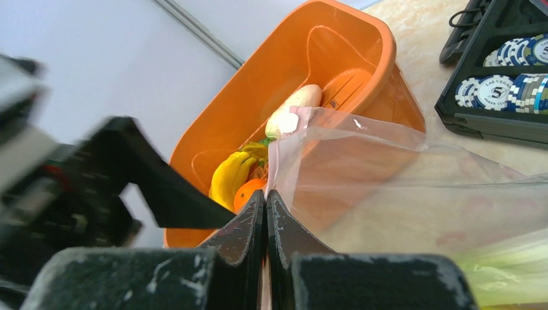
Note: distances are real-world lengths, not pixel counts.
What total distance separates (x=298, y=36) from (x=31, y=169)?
415mm

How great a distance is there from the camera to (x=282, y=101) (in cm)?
55.0

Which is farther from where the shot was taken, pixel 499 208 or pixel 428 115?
pixel 428 115

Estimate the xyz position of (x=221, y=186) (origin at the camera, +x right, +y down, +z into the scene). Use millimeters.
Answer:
(-92, 52, 490)

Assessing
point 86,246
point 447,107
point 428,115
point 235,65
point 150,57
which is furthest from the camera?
point 235,65

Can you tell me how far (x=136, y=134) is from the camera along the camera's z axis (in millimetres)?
202

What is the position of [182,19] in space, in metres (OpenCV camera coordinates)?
(-0.277, -0.416, 0.840)

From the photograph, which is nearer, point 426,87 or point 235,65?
point 426,87

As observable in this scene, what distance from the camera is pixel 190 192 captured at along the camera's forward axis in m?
0.212

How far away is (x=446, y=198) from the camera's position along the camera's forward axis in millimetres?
264

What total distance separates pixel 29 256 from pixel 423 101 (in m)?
0.443

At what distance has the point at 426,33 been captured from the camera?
454mm

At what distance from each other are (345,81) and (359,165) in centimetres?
32.6

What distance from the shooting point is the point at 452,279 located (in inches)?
1.25

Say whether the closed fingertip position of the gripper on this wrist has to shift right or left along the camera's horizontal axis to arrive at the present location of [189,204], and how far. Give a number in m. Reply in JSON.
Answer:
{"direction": "left", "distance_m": 0.062}

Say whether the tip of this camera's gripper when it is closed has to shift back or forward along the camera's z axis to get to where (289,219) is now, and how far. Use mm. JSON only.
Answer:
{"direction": "back", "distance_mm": 48}

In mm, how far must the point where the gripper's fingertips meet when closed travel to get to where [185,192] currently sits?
88

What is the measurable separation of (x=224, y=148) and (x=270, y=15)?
41.6cm

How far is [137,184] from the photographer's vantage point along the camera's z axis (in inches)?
8.29

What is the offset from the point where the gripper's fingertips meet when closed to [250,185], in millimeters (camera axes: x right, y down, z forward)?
(-34, 26, 302)

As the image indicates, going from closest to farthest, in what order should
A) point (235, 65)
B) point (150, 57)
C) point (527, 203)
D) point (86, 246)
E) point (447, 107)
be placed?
point (86, 246), point (527, 203), point (447, 107), point (150, 57), point (235, 65)

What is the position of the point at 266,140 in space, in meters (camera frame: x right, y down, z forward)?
(-0.015, -0.032, 0.537)

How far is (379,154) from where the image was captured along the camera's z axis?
224 mm

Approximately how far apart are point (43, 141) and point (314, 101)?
40.2 centimetres

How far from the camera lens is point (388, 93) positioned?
0.271 metres

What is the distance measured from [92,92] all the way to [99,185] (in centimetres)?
63.8

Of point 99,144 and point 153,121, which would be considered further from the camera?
point 153,121
